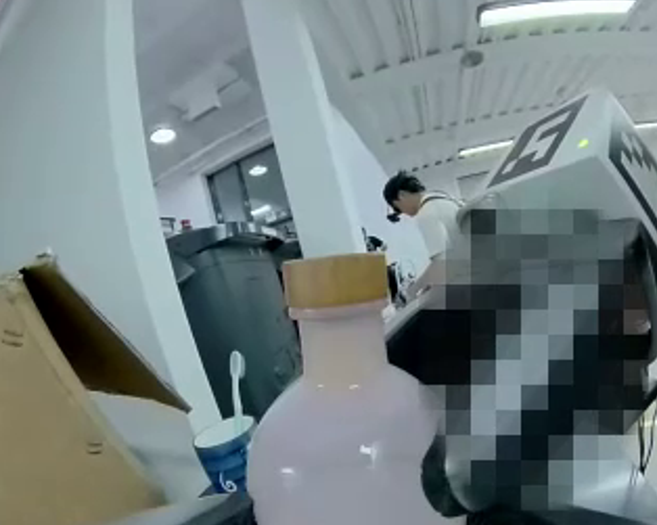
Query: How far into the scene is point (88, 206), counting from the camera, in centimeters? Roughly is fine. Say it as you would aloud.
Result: sixty-six centimetres
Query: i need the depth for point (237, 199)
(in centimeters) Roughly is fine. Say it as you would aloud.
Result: six hundred fifty-five centimetres
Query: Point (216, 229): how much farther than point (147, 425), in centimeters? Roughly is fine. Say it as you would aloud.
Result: thirty-one centimetres
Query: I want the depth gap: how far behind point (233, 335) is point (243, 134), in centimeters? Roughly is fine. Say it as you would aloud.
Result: five hundred twenty-one centimetres
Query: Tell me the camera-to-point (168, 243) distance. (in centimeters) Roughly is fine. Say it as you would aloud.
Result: eighty-seven centimetres
